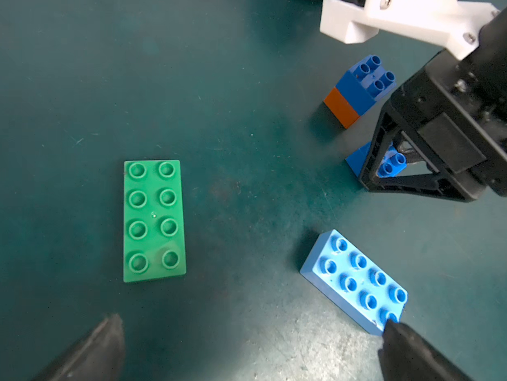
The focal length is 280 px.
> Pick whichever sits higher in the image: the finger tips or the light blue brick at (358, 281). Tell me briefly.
In the image, the light blue brick at (358, 281) appears higher than the finger tips.
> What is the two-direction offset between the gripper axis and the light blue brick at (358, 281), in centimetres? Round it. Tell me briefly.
Shift 7 centimetres right and 4 centimetres down.
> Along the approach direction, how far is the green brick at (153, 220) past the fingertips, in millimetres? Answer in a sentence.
The forward offset of the green brick at (153, 220) from the gripper's fingertips along the gripper's axis is 65 millimetres.
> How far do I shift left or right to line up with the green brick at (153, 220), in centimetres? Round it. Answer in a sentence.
The lateral offset of the green brick at (153, 220) from the gripper fingertips is 6 centimetres left.
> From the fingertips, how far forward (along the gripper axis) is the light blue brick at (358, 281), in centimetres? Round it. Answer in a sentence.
Only counting the approach direction, the light blue brick at (358, 281) is forward of the fingertip plane by 7 centimetres.
